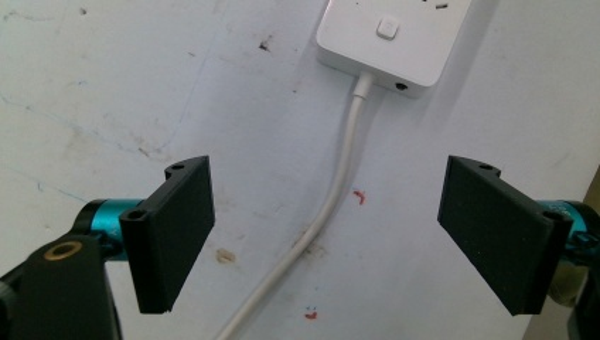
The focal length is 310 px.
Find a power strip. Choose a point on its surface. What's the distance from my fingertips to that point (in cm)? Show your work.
Where the fingertips would meet: at (326, 190), depth ≈ 11.4 cm
Power strip: at (388, 38), depth ≈ 20.2 cm
Forward = object depth − fingertip depth = 20.2 − 11.4 = 8.8 cm
Right of the fingertips ≈ 4.9 cm
Down from the fingertips ≈ -9.4 cm
Straight-line distance = √(forward² + right² + down²) = √(8.8² + 4.9² + (-9.4)²) = 13.8 cm
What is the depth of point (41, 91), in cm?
25.3
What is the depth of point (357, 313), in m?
0.230
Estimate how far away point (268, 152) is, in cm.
23.7
